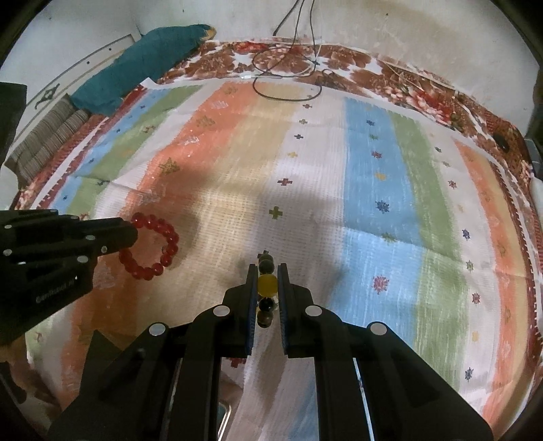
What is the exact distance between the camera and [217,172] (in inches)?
11.48

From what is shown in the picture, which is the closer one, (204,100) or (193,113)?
(193,113)

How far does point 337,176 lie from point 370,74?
1.691ft

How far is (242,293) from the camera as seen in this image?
0.092m

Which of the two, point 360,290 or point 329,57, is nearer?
point 360,290

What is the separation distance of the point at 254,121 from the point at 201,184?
6.72 inches

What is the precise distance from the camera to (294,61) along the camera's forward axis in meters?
0.527

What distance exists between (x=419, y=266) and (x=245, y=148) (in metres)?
0.305

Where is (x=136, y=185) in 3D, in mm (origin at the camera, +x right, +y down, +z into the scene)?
(-215, -59, 280)

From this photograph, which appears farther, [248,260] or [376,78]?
[376,78]

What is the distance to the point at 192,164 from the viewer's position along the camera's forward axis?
0.301 meters

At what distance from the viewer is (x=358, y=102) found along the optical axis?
41.5 cm

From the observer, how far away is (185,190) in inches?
10.85

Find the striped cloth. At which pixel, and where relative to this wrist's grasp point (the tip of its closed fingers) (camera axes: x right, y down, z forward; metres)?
(305, 190), offset (0.044, -0.078, 0.140)

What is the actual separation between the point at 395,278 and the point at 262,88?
484 millimetres

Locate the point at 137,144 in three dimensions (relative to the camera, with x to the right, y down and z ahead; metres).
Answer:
(-0.273, -0.158, 0.342)

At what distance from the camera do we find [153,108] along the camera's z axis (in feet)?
1.396

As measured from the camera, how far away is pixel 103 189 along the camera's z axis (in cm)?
27.9
